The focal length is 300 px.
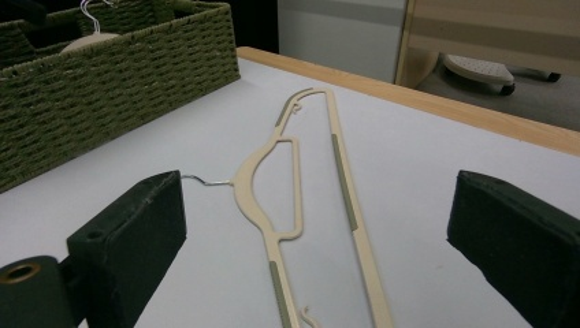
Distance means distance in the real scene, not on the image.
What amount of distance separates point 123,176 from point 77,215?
6.2 cm

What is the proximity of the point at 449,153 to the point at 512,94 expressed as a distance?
5.432ft

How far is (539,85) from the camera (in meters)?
1.646

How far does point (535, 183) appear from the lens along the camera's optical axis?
0.295m

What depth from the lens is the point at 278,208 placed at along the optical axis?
0.965ft

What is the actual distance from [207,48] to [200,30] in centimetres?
2.7

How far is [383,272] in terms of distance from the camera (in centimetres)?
23.5

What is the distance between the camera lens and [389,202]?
0.290 meters

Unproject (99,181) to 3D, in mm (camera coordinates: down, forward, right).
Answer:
(20, 343, -221)

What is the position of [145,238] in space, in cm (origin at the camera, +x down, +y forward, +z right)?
(1.8, 7.2, -3.5)

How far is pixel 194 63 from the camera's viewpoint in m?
0.453

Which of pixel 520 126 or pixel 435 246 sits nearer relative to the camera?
pixel 435 246

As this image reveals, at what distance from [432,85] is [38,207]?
1872 mm

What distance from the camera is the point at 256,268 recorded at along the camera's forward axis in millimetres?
245

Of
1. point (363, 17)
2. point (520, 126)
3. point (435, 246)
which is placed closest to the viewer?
point (435, 246)

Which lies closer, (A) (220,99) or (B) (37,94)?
(B) (37,94)

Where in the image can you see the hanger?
(297, 198)

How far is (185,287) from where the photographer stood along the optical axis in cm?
23.6
